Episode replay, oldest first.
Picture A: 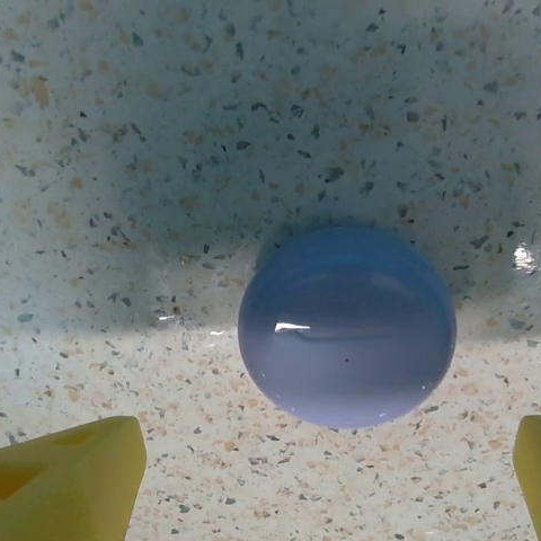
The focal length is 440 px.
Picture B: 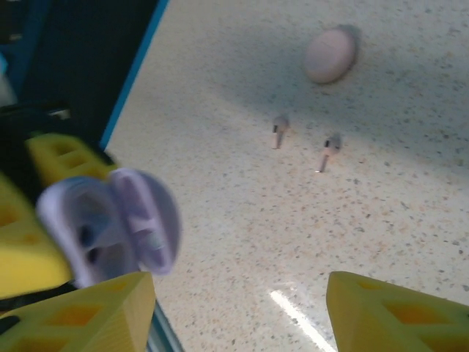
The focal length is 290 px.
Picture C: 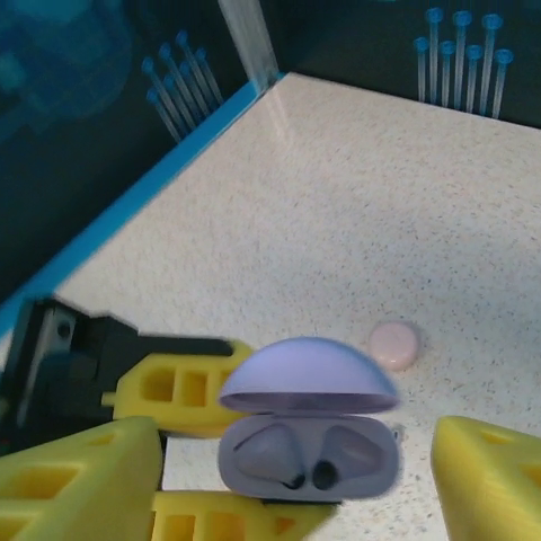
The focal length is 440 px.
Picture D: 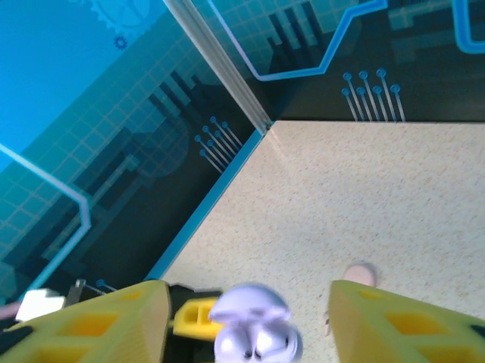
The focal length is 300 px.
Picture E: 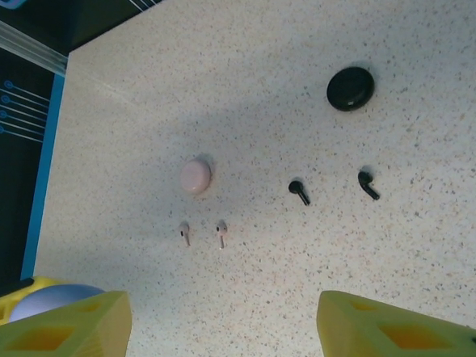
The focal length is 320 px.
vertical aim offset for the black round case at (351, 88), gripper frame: 2.0 centimeters up
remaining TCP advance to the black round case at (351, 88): 28.2 centimeters
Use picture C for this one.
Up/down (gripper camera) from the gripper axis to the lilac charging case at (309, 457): down
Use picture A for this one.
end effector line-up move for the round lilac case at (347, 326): 0.4 centimeters right; 2.1 centimeters up
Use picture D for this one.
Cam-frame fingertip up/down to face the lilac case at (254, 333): down
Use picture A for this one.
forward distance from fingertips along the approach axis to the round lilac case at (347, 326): 1.2 centimeters
